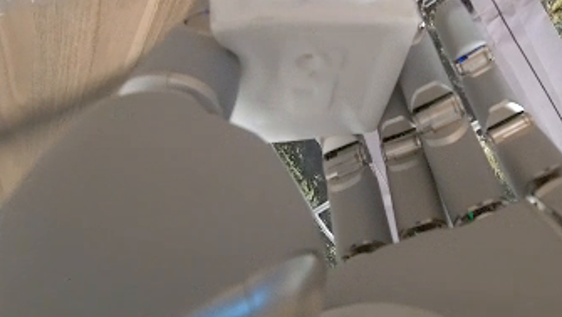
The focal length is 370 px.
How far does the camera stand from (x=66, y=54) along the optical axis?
0.36 m

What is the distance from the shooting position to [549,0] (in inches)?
15.03

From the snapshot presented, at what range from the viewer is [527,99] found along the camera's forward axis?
440mm

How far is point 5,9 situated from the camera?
0.28m

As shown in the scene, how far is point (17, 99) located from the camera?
387 millimetres

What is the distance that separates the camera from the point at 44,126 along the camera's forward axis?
46.3cm

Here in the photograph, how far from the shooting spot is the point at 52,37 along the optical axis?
13.12 inches

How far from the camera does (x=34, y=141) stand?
0.48 meters
